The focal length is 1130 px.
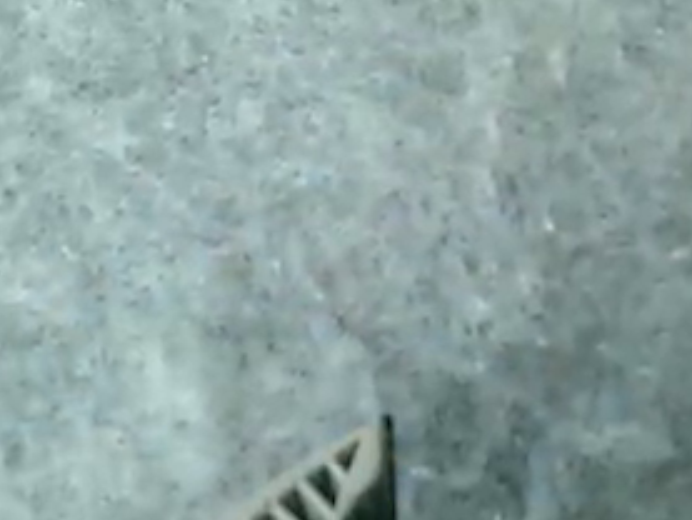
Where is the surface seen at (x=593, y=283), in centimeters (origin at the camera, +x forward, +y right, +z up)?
(13.6, 3.0, -0.3)

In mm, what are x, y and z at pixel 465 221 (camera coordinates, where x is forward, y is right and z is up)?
(139, 15, 5)

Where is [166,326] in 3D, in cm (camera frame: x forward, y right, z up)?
(14.2, -2.2, -0.8)

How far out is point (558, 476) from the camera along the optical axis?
0.132 metres

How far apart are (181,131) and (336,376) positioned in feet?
0.120

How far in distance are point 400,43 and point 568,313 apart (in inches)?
1.58

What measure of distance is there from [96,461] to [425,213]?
0.161ft

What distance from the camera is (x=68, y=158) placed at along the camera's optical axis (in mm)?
148

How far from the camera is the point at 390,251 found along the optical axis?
0.140m

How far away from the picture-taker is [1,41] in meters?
0.152

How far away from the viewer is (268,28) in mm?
147

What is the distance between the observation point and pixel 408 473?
0.443 feet

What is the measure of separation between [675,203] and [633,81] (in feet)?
0.054

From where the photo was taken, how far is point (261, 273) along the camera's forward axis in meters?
0.141

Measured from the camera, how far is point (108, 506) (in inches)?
5.46

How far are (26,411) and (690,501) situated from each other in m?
0.080

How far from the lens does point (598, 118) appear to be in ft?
0.456

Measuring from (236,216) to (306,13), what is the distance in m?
0.027
